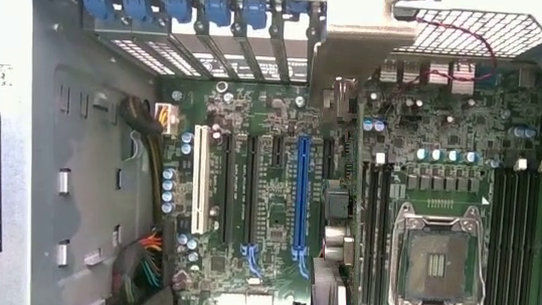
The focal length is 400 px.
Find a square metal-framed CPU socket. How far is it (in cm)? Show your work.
Pixel: (436, 251)
Edge pixels: (391, 262), (482, 266)
Size in pixels = sqrt((482 - 391)**2 + (266 - 262)**2) = 91 px
Actual size ~ 7.7 cm
Distance from the camera = focal length * actual size / size in pixels = 400 * 7.7 / 91 = 33.8 cm
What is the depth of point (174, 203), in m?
0.324
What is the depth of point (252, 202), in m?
0.322
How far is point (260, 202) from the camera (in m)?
0.327
